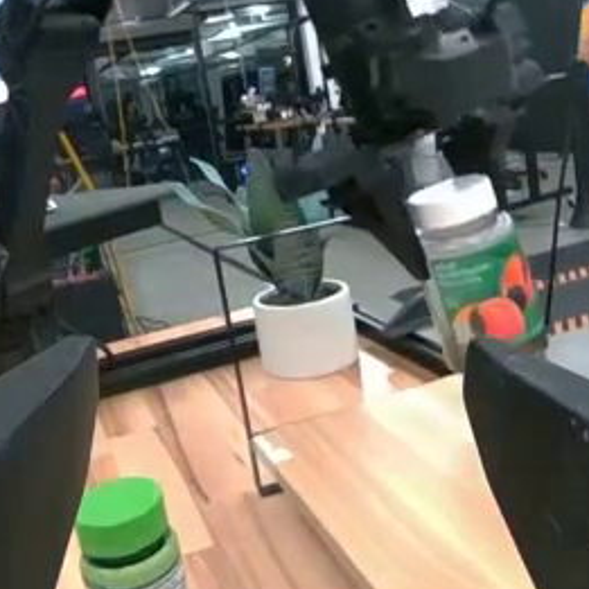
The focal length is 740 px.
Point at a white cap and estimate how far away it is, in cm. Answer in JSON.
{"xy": [454, 201], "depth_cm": 38.7}
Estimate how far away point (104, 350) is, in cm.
83.0
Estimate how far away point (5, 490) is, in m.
0.07
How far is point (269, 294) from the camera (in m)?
0.75
